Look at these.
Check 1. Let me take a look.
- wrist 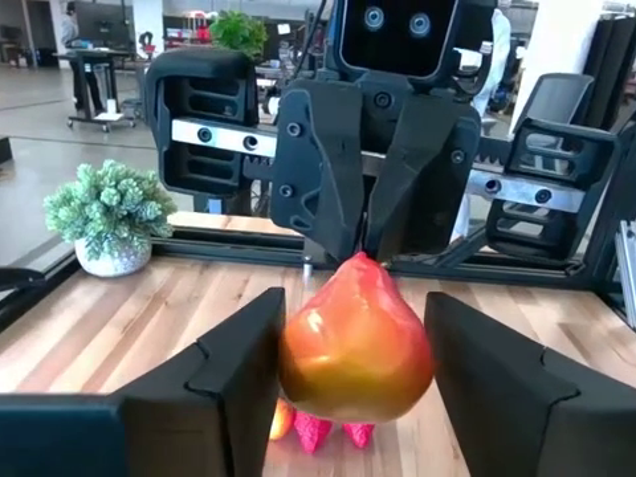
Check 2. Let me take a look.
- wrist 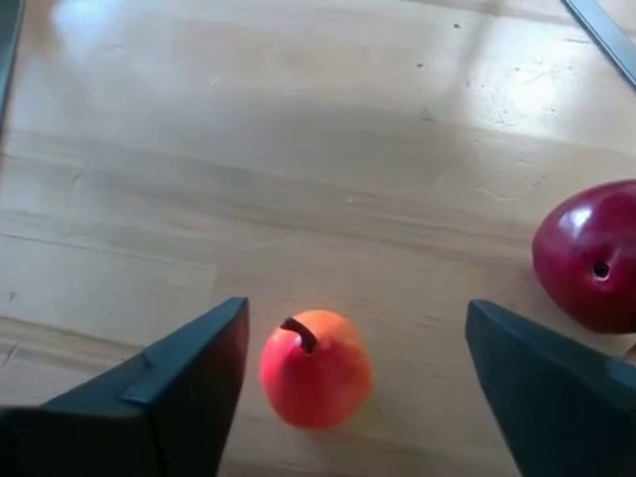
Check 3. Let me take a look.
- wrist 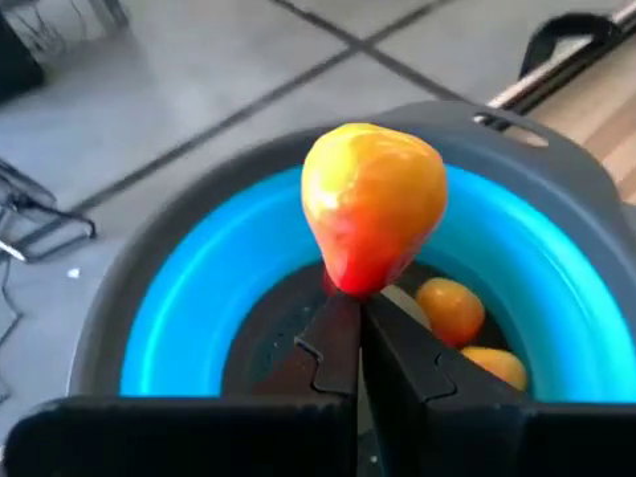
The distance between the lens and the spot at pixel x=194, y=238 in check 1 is 69.0 cm.
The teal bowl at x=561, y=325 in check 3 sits 16.9 cm from the camera.
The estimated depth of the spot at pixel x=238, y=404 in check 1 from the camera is 6.6 cm.
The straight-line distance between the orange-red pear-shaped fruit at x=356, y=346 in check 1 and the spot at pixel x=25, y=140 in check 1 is 594.7 cm.
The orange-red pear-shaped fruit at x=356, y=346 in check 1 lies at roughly 8.4 cm from the camera.
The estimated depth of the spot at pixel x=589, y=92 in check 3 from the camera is 50.6 cm.
